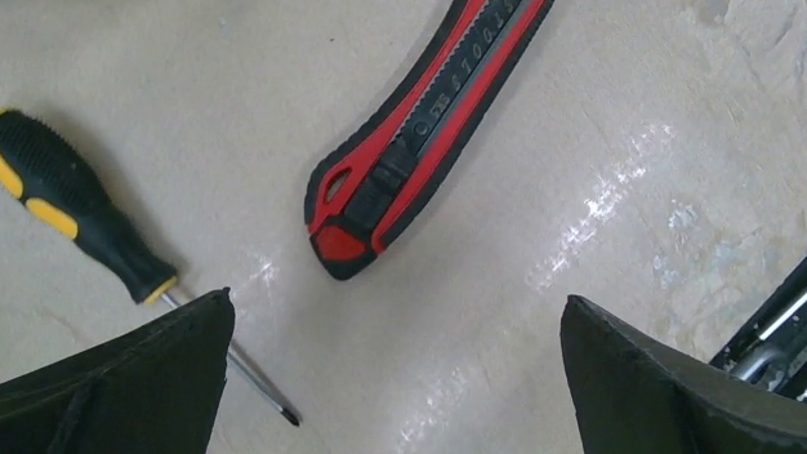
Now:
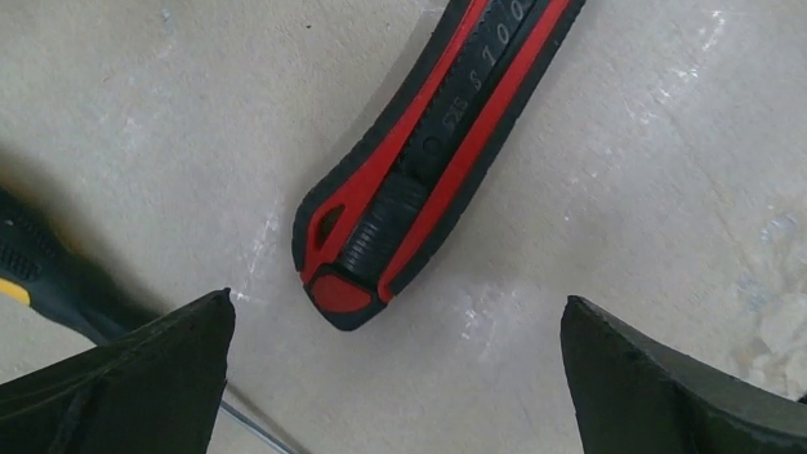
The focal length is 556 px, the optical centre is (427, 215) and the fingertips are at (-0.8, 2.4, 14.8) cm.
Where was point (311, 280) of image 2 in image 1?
[317, 231]
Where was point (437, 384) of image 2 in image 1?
[411, 342]
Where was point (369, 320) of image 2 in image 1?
[361, 271]
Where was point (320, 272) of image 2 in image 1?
[326, 223]
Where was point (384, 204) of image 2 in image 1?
[382, 169]
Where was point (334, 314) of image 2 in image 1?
[332, 262]
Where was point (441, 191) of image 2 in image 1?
[425, 165]
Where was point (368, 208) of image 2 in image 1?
[369, 172]
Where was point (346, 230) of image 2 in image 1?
[350, 189]
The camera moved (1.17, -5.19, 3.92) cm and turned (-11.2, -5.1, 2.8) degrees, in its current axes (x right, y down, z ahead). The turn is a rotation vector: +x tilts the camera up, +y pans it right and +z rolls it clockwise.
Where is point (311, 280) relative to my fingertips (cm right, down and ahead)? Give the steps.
In image 1: (317, 231)
Lens distortion: small
Without the rotation = (317, 231) rotated by (11.2, 5.1, -2.8) degrees = (365, 126)
Parallax in y = 126 - 280 = -154 px
Pixels from centre = 126 - 215 = -89 px
Depth = (focal length * move down - pixels from centre * move ahead) / parallax = (556 * (-5.19) - (-89) * 3.92) / (-154) = (-2885.64 - (-348.88)) / (-154) = -2536.76 / (-154) = 16.5 cm
Right of the camera = (x - centre x) * depth / focal length = (311 - 427) * 16.5 / 556 = -3.4 cm
Down from the camera = (y - centre y) * depth / focal length = (280 - 215) * 16.5 / 556 = 1.9 cm
Offset = (right, down, depth) - fingertips = (-3.4, 1.9, 16.5) - (-0.8, 2.4, 14.8) = (-2.6, -0.5, 1.7) cm
If I closed now, would that point be between the fingertips? maybe
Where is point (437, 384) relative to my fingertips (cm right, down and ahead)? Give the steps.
In image 1: (411, 342)
Lens distortion: small
Without the rotation = (411, 342) rotated by (11.2, 5.1, -2.8) degrees = (464, 231)
Parallax in y = 231 - 384 = -153 px
Pixels from centre = 231 - 215 = 16 px
Depth = (focal length * move down - pixels from centre * move ahead) / parallax = (556 * (-5.19) - 16 * 3.92) / (-153) = (-2885.64 - 62.72) / (-153) = -2948.36 / (-153) = 19.3 cm
Right of the camera = (x - centre x) * depth / focal length = (437 - 427) * 19.3 / 556 = 0.3 cm
Down from the camera = (y - centre y) * depth / focal length = (384 - 215) * 19.3 / 556 = 5.9 cm
Offset = (right, down, depth) - fingertips = (0.3, 5.9, 19.3) - (-0.8, 2.4, 14.8) = (1.1, 3.5, 4.5) cm
If I closed now, would that point be between the fingertips? no
